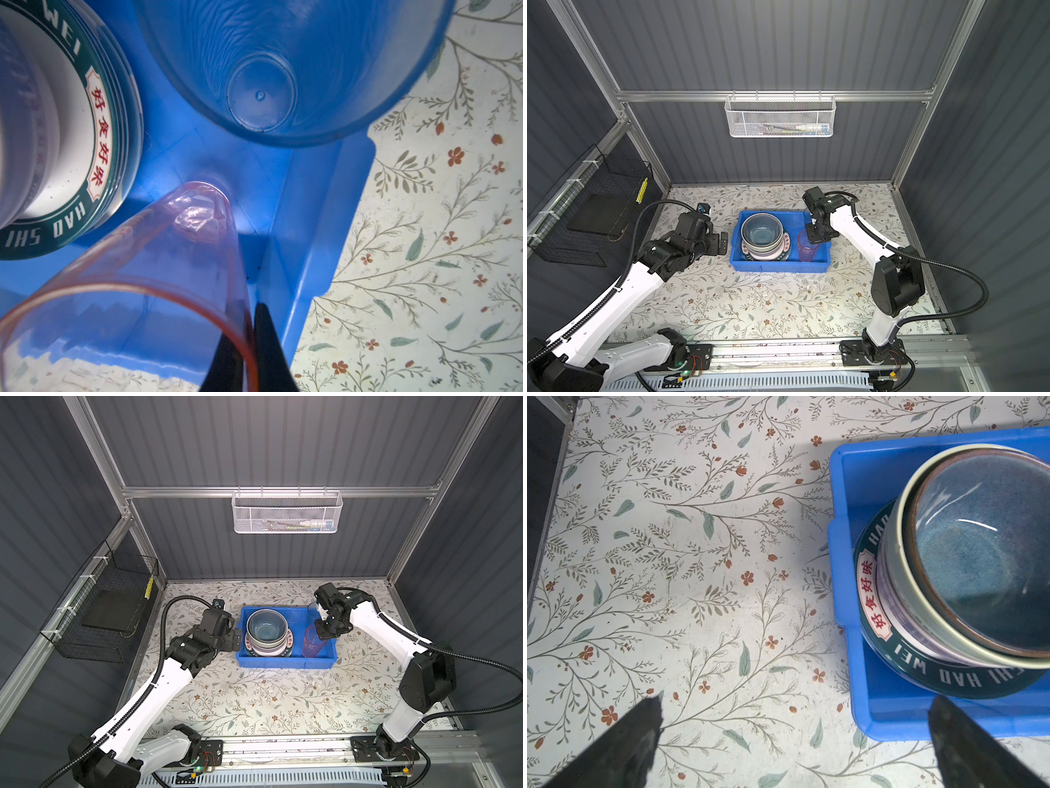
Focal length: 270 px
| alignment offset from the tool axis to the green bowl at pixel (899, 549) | right 0.075 m / up 0.008 m |
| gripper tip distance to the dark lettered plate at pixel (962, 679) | 0.225 m |
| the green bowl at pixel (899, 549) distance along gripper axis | 0.106 m |
